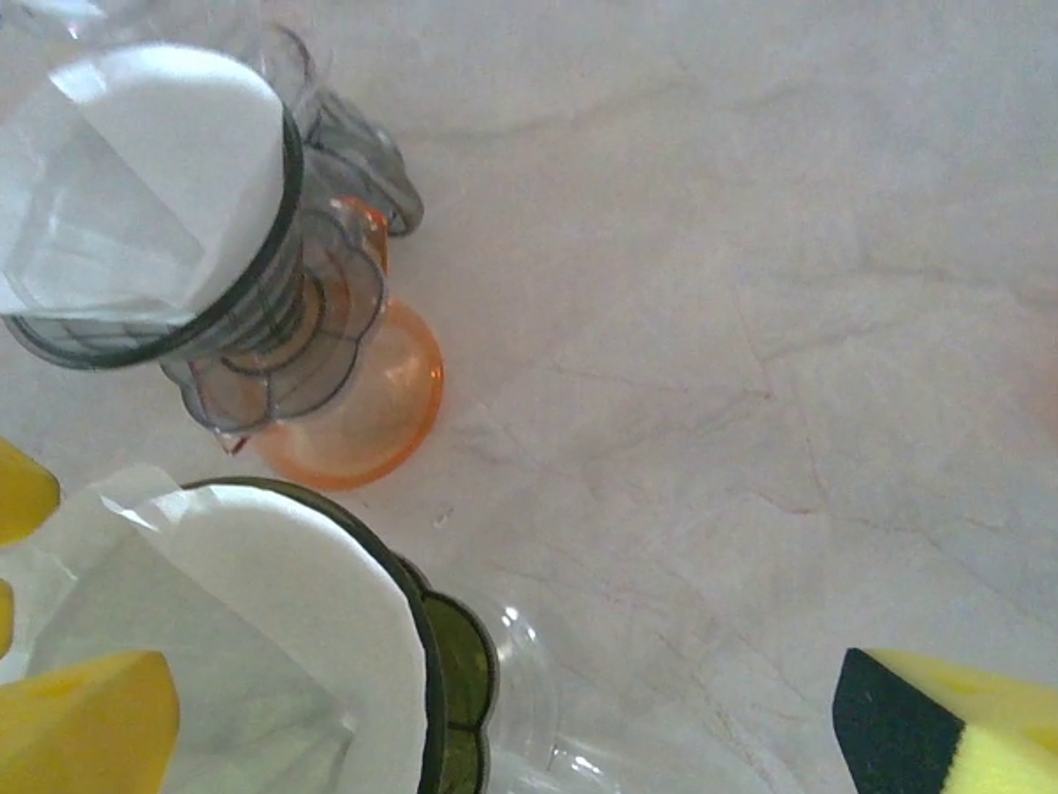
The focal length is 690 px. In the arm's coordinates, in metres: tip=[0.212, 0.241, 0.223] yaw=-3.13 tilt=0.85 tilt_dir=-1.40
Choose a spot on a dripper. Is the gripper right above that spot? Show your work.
Dripper: pixel (462, 705)
Spot straight below the gripper: (598, 693)
Offset right in the image ≈ -0.034 m
Offset up in the image ≈ -0.003 m
Image right, in the arm's axes = (cos(yaw), sin(yaw)) = (cos(-3.13), sin(-3.13)) = (-1.000, -0.012)
Image up, in the arm's axes = (-sin(yaw), cos(yaw)) = (0.012, -1.000)
Move = offset right * image right + offset up * image up = -0.034 * (-1.000, -0.012) + (-0.003) * (0.012, -1.000) = (0.034, 0.003) m
Goal = tip + move = (0.212, 0.241) + (0.034, 0.003) = (0.246, 0.244) m
Length of the move = sqrt(0.034^2 + 0.003^2) = 0.034 m
Lined up (within 0.02 m)? 0.034 >= 0.02, so no
